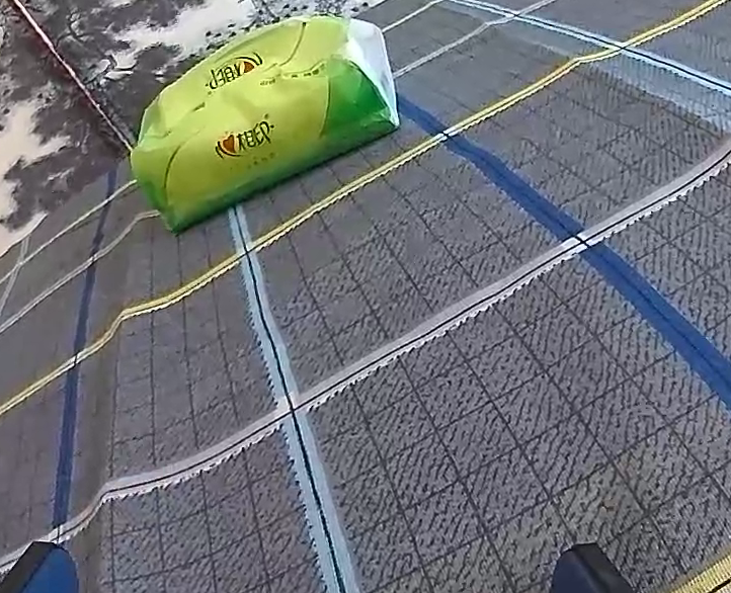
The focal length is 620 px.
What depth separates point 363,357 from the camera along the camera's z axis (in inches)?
7.55

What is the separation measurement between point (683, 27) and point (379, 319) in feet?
0.724

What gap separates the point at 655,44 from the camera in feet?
0.856

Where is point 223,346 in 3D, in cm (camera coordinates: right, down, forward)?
(-5.4, 1.9, 23.2)

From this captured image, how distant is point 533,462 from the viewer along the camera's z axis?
13.9 centimetres

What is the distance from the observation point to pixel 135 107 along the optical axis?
63.4 centimetres

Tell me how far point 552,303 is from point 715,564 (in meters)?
0.089

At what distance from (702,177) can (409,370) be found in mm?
117

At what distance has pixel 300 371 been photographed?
0.660 ft

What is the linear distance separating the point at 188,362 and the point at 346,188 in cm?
10.5

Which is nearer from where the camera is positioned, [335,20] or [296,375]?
[296,375]

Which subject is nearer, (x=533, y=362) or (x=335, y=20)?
(x=533, y=362)

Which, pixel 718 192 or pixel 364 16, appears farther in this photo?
pixel 364 16

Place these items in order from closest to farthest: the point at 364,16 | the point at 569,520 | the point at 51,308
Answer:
the point at 569,520, the point at 51,308, the point at 364,16

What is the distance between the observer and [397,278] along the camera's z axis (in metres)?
0.214

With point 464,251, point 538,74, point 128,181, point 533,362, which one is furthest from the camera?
point 128,181

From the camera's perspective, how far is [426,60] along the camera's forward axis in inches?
14.33

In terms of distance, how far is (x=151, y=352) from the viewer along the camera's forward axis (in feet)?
0.825

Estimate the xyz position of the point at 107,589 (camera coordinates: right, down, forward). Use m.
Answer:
(-0.077, 0.087, 0.161)

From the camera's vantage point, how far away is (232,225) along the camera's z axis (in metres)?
0.308

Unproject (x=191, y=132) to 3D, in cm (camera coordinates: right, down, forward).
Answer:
(-8.6, -8.5, 30.1)

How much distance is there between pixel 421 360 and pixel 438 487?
0.044 m

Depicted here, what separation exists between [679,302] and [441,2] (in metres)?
0.372
